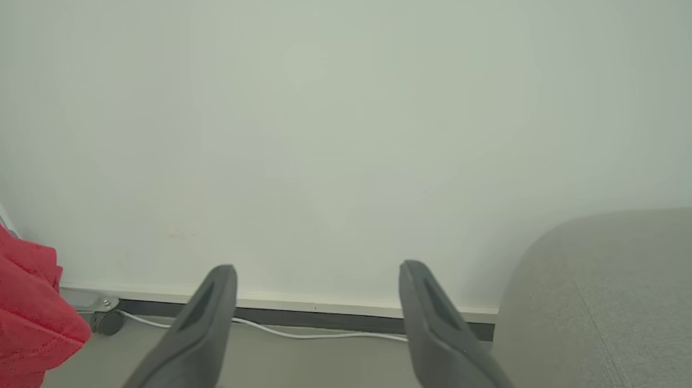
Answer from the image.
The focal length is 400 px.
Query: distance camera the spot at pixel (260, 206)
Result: ~69.3 cm
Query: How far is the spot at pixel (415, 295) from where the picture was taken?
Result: ~9.6 cm
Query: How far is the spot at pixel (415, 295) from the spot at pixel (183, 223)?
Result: ~72.1 cm
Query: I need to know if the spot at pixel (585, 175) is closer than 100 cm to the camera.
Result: Yes
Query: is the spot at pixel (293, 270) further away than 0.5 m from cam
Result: Yes
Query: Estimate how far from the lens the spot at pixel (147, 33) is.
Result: ~58.1 cm
